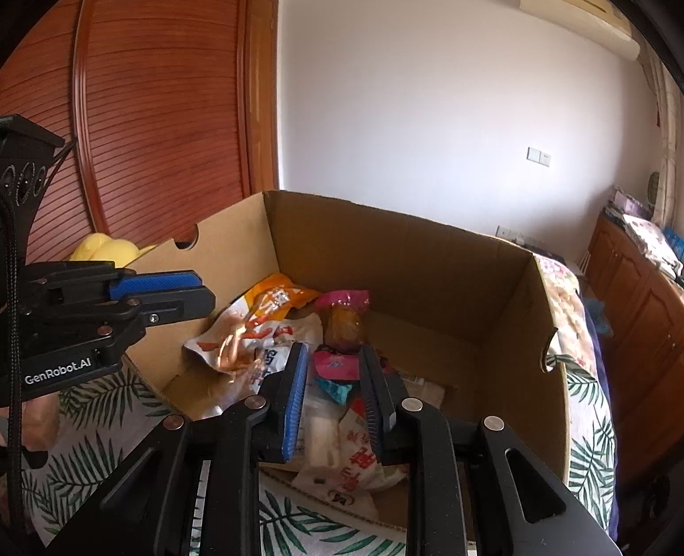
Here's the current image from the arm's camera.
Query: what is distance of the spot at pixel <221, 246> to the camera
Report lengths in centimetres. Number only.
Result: 26.3
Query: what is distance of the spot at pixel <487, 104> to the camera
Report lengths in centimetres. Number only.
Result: 128.5
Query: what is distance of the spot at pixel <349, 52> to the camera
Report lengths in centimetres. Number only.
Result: 142.3
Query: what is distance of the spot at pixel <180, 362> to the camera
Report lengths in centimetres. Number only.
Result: 22.8
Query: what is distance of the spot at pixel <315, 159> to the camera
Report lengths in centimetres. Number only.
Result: 201.2
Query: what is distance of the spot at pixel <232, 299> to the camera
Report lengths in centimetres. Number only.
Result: 29.2
